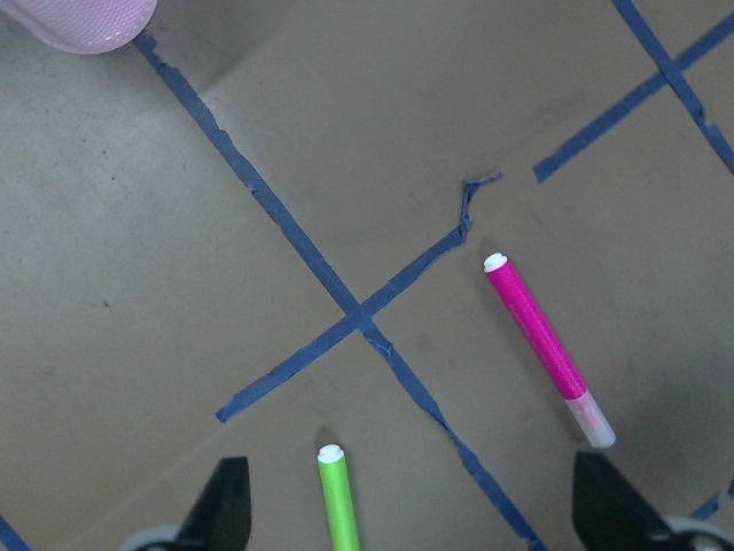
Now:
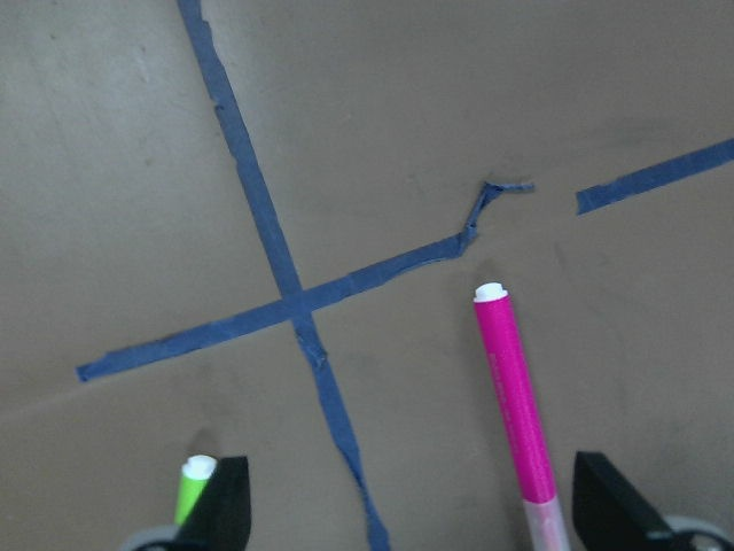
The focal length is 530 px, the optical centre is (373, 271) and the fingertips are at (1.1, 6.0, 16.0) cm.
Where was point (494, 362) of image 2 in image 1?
[513, 310]
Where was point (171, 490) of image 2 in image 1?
[314, 477]
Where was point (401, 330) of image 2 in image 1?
[440, 308]
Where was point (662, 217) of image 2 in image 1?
[599, 164]
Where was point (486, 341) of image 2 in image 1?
[503, 297]
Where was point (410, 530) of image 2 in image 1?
[492, 449]
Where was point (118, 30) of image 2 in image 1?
[161, 157]
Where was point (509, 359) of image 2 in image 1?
[523, 305]
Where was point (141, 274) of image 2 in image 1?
[239, 331]
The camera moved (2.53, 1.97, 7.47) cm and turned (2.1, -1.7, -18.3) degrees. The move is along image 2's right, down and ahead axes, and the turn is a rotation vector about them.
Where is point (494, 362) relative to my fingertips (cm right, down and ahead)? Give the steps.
Same point in image 1: (513, 310)
Lens distortion: small
With the camera's turn undone = (513, 310) rotated by (-2.1, 1.7, 18.3) degrees = (508, 375)
Parallax in x = 508 - 494 = 14 px
Pixels from centre = 508 - 373 = 135 px
Depth = (focal length × move right - pixels from centre × move ahead) / parallax = (530 × 2.53 - 135 × 7.47) / 14 = (1340.9 - 1008.45) / 14 = 332.45 / 14 = 23.7 cm
Right of the camera = (x - centre x) × depth / focal length = (494 - 373) × 23.7 / 530 = 5.4 cm
Down from the camera = (y - centre y) × depth / focal length = (362 - 271) × 23.7 / 530 = 4.1 cm
From the fingertips = (right, down, depth) - fingertips = (5.4, 4.1, 23.7) - (1.1, 6.0, 16.0) = (4.3, -1.9, 7.7) cm
If I closed now, would that point be between the fingertips? no
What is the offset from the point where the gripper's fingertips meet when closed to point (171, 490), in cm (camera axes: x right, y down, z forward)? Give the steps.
Same point in image 1: (314, 477)
Lens distortion: small
With the camera's turn undone = (314, 477) rotated by (-2.1, 1.7, 18.3) degrees = (264, 471)
Parallax in x = 264 - 171 = 93 px
Pixels from centre = 264 - 373 = -109 px
Depth = (focal length × move right - pixels from centre × move ahead) / parallax = (530 × 2.53 - (-109) × 7.47) / 93 = (1340.9 - (-814.23)) / 93 = 2155.13 / 93 = 23.2 cm
Right of the camera = (x - centre x) × depth / focal length = (171 - 373) × 23.2 / 530 = -8.8 cm
Down from the camera = (y - centre y) × depth / focal length = (490 - 271) × 23.2 / 530 = 9.6 cm
From the fingertips = (right, down, depth) - fingertips = (-8.8, 9.6, 23.2) - (1.1, 6.0, 16.0) = (-9.9, 3.6, 7.2) cm
If I closed now, would that point be between the fingertips? no
